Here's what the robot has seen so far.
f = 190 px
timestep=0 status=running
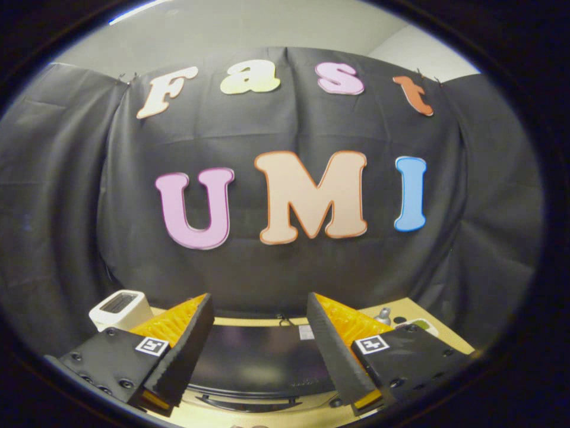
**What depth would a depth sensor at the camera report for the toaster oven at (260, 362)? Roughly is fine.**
35 centimetres

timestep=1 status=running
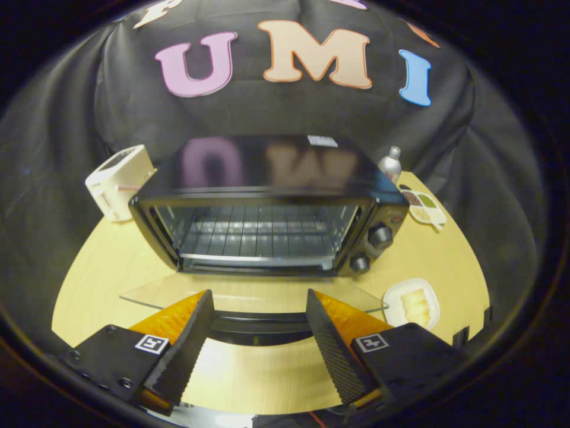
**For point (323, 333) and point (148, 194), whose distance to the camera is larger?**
point (148, 194)

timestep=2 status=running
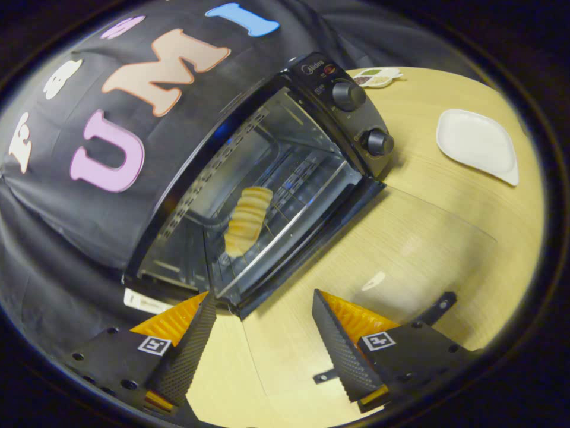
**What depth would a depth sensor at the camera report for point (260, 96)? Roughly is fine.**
13 centimetres

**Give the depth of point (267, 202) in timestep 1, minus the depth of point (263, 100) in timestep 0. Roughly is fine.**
-36 centimetres

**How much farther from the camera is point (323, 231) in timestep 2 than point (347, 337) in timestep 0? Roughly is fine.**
15 centimetres

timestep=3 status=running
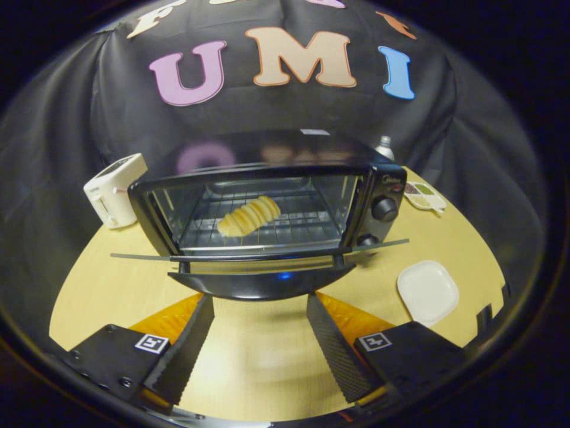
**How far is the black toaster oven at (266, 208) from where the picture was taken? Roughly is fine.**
27 centimetres

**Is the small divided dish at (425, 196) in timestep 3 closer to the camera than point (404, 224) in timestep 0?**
yes

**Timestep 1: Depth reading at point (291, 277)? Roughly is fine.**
33 centimetres

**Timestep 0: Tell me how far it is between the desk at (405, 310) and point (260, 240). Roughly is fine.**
63 centimetres

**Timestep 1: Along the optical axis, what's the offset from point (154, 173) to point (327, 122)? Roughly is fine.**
36 centimetres

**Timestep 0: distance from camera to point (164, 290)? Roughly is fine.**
60 centimetres

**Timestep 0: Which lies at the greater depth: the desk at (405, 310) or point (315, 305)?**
the desk at (405, 310)

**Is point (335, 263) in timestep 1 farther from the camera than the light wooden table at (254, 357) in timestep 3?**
yes

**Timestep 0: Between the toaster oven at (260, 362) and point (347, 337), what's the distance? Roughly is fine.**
46 centimetres

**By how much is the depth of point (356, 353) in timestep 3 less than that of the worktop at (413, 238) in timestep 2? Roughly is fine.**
11 centimetres

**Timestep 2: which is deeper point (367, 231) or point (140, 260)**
point (367, 231)

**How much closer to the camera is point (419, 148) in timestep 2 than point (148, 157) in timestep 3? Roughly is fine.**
40 centimetres

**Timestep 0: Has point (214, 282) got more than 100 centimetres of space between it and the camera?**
no

